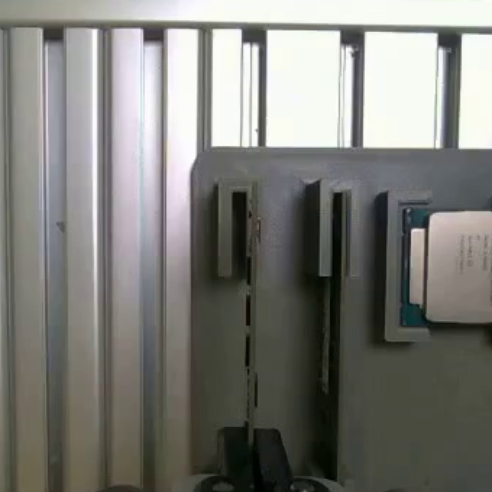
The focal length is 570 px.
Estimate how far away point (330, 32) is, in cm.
22.8
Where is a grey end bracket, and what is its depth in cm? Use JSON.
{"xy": [392, 200], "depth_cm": 21.4}
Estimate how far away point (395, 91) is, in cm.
23.0
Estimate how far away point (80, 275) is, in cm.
23.3
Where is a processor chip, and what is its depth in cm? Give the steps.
Position in the image: (476, 249)
Edge pixels: (474, 211), (474, 323)
Size in pixels = 323 - 211 = 112 px
True size ~ 4.2 cm
Distance from the camera = focal length * true size / size in pixels = 570 * 4.2 / 112 = 21.4 cm
